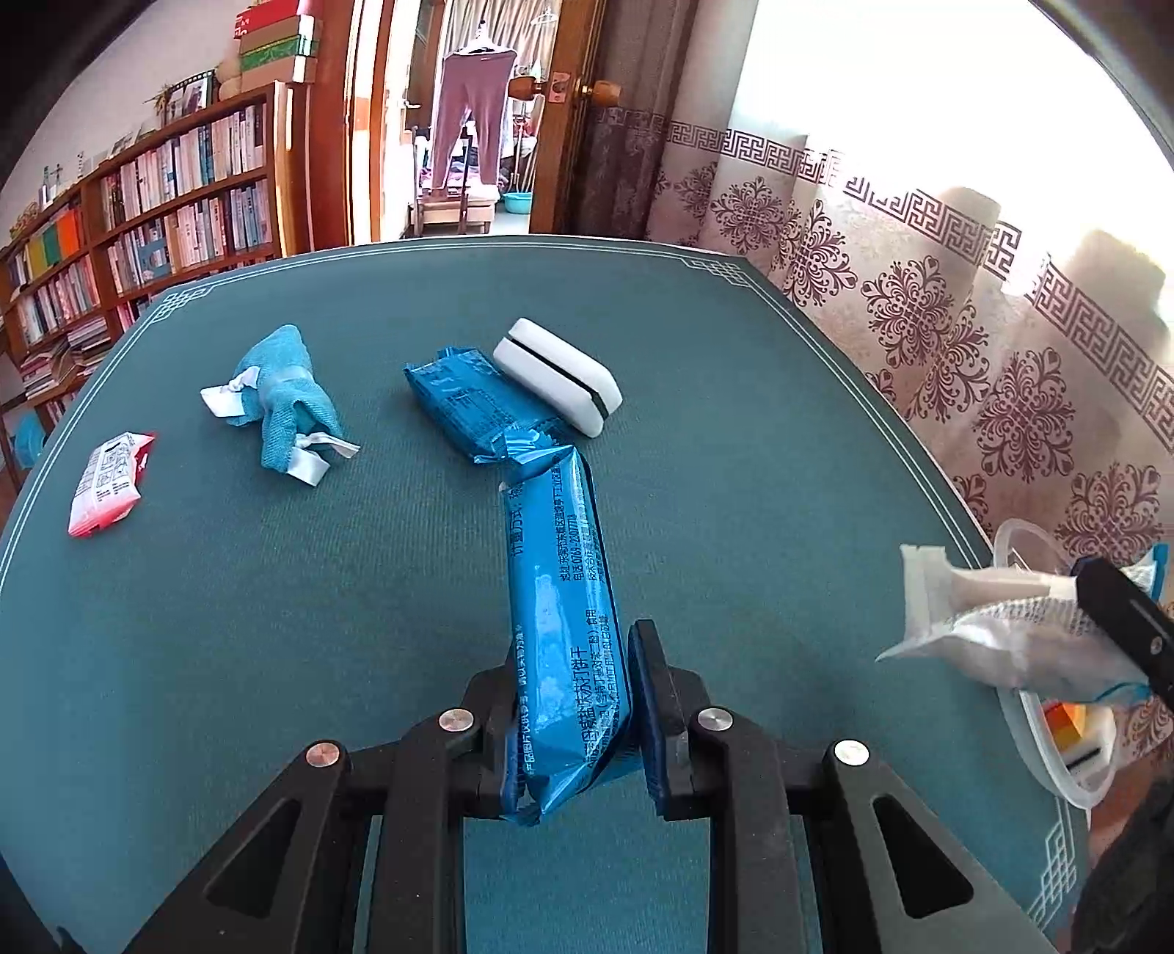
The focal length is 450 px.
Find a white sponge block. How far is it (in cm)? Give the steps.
Pixel: (558, 375)
Edge pixels: (541, 398), (578, 349)
Size in pixels = √((578 - 541)² + (398 - 349)²) = 61 px
Physical size ≈ 3.0 cm
Distance = focal length · physical size / size in pixels = 450 · 3.0 / 61 = 22.1 cm
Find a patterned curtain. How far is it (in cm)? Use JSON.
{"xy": [954, 331], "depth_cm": 26.3}
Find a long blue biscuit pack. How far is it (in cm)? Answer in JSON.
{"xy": [562, 610], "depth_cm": 9.3}
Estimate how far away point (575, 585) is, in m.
0.096
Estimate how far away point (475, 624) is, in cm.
16.7
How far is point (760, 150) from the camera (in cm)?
48.2
